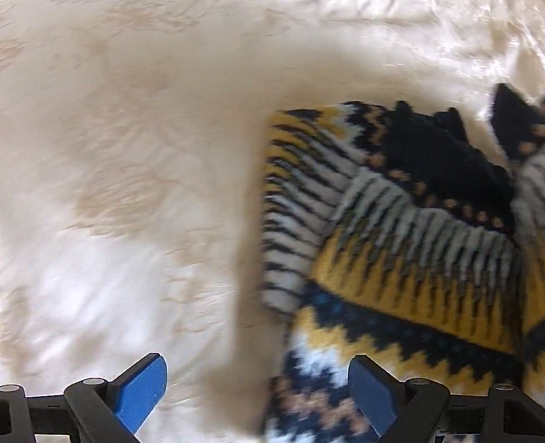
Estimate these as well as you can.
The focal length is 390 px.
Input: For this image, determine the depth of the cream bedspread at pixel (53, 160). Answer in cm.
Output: 21.7 cm, roughly.
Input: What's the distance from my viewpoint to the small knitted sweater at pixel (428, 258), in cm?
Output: Estimated at 23.2 cm.
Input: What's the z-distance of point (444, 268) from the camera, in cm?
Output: It's 23.0 cm away.
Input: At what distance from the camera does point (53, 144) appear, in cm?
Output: The camera is 22.1 cm from point (53, 144).
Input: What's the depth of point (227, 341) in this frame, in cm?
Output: It's roughly 20.2 cm from the lens.
